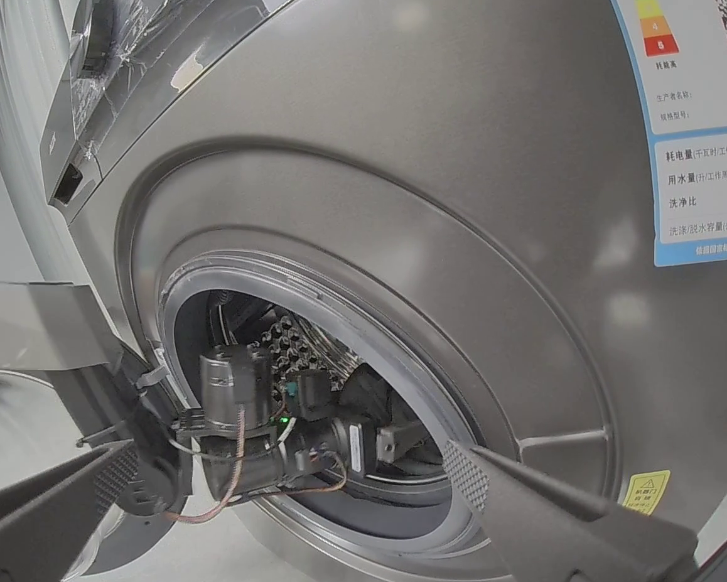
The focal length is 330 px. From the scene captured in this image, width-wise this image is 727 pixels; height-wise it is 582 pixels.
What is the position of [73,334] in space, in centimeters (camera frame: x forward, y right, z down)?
(16.2, -19.2, 3.3)

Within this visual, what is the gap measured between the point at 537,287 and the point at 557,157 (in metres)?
0.043

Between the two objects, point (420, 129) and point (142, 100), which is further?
point (142, 100)

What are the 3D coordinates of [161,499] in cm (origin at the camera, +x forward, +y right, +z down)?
(19.4, -14.6, 16.6)

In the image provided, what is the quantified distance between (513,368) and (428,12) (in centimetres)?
13.1

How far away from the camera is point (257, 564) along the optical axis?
532 millimetres

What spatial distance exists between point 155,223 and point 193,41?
0.142m

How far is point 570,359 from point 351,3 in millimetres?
144

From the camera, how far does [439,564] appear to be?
0.793ft

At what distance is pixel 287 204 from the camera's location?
14.3 centimetres

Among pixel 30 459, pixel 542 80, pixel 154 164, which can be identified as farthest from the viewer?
pixel 30 459

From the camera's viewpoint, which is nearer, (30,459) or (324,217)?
(324,217)

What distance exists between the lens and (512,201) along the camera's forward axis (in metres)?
0.099

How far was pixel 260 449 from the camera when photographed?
224 millimetres

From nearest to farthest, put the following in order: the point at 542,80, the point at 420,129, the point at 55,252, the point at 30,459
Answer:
1. the point at 542,80
2. the point at 420,129
3. the point at 30,459
4. the point at 55,252

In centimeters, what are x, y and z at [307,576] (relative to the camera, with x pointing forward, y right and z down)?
(50.5, -7.5, 55.3)

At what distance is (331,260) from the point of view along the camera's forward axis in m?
0.152

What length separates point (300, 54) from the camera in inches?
3.87

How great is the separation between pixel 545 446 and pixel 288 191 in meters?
0.169

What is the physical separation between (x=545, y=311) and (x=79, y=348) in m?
0.260

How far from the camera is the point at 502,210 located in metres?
0.102

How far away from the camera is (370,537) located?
11.17 inches

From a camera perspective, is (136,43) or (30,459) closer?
(136,43)
